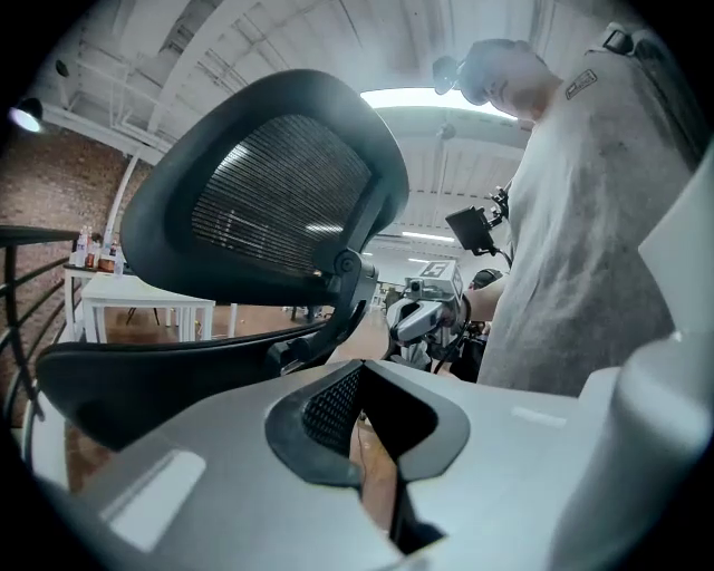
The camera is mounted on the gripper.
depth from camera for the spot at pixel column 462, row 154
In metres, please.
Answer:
1.71 meters
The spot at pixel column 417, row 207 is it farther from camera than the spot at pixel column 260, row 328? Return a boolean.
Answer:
True
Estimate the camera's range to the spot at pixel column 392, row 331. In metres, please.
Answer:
0.24 meters
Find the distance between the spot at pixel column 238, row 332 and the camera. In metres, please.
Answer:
2.06 meters
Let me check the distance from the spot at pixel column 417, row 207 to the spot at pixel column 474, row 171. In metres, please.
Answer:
1.22 meters
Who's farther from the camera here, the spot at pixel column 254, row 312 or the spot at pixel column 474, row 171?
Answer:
The spot at pixel column 254, row 312
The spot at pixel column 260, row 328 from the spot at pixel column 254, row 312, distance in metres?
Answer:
0.92 meters
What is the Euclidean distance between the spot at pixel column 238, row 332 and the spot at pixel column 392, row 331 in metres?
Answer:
2.62 meters
